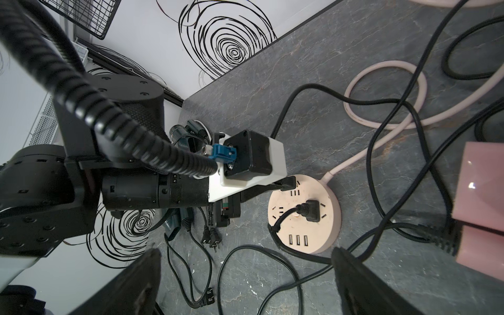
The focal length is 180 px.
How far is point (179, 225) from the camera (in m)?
0.498
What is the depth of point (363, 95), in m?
0.272
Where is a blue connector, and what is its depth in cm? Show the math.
Pixel: (223, 153)
Edges: (212, 151), (236, 157)
Span in the image = sqrt((236 - 212)**2 + (157 - 151)**2) = 25 px
Physical span ~ 1.8 cm
Distance from the camera = focal length * physical span / span in the image = 180 * 1.8 / 25 = 13.0 cm
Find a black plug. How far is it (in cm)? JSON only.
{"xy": [216, 239], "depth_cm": 40.2}
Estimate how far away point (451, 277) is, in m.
0.170
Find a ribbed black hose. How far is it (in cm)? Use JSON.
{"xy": [56, 75], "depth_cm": 5.1}
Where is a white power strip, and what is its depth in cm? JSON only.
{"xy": [308, 236], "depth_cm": 24.6}
